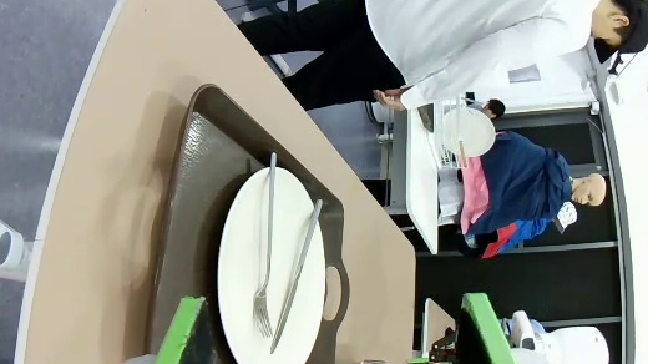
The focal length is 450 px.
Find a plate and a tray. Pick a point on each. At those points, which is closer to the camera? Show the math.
Plate: at (467, 125), depth: about 195.8 cm
Tray: at (223, 146), depth: about 46.4 cm
Depths: 46.4 < 195.8
Closer: tray
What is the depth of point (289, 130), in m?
0.62
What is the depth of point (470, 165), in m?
2.19
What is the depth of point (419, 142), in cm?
171.8
